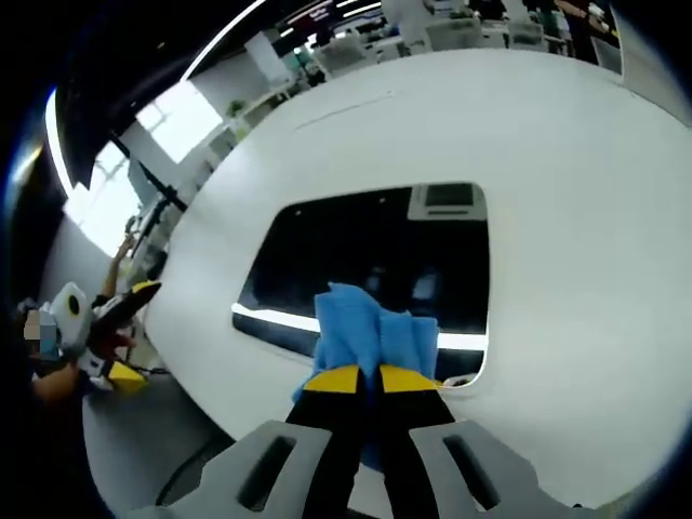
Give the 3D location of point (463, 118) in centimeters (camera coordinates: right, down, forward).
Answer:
(14.2, -19.8, 23.9)

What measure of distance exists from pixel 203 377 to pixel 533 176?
1.309 feet

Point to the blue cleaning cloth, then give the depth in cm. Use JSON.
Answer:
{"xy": [372, 332], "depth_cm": 11.5}

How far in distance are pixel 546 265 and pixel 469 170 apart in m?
0.12

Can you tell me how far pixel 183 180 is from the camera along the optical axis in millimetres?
3357

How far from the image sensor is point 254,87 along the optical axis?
3.90 m

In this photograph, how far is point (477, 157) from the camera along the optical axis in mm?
192

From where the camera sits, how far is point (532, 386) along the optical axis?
0.09m

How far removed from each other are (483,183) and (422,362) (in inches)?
6.33

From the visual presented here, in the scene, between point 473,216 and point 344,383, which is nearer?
point 344,383

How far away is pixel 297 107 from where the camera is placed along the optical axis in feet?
2.23

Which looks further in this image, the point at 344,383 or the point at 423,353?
the point at 423,353

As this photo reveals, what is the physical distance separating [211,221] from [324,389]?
0.46 meters

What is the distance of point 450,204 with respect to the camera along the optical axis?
0.17 m

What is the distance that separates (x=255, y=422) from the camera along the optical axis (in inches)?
5.61

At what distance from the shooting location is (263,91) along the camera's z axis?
407.4cm

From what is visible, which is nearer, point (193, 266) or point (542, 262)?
point (542, 262)

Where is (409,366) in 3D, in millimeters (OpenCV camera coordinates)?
(25, 50, 102)
